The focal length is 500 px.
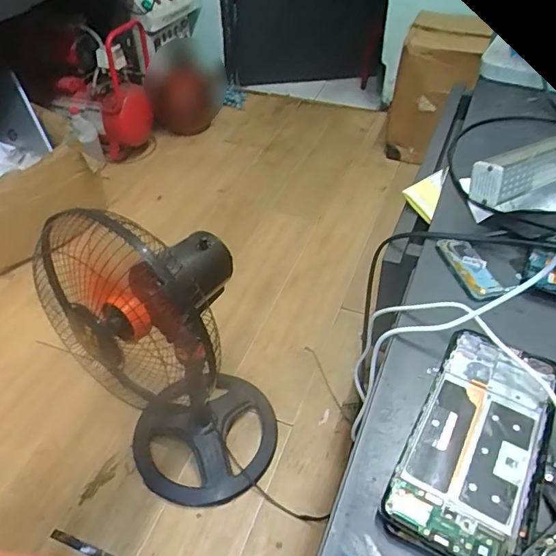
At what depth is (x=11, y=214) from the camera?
1358mm

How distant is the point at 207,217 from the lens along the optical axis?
1572mm

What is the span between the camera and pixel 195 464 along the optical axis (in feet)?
3.550

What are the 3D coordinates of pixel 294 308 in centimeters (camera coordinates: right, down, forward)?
(4.8, 8.7, 143.1)

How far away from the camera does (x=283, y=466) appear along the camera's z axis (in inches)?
43.62

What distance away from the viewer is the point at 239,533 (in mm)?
1010

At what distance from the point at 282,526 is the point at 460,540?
2.717ft

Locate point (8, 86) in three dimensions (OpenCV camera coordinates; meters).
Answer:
(-0.935, -0.665, 1.736)

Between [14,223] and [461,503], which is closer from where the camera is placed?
[461,503]

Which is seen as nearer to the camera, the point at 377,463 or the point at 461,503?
the point at 461,503

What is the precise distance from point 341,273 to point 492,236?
1.082 meters

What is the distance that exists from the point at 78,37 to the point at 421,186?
68.42 inches

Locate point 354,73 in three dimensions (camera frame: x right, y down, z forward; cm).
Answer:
(32.3, -86.8, 212.2)

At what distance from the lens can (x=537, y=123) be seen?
0.592m

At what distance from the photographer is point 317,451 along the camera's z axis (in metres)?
1.132

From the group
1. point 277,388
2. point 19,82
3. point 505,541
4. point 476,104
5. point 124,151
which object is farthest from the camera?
point 124,151

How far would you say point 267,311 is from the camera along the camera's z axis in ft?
4.663

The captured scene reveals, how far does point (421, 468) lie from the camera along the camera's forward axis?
0.966 ft

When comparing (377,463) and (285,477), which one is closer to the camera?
(377,463)

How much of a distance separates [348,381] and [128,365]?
22.99 inches

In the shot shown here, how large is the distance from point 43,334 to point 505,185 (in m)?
1.289

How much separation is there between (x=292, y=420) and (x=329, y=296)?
1.369 feet

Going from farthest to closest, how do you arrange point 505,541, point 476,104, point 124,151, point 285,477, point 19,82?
point 124,151
point 19,82
point 285,477
point 476,104
point 505,541
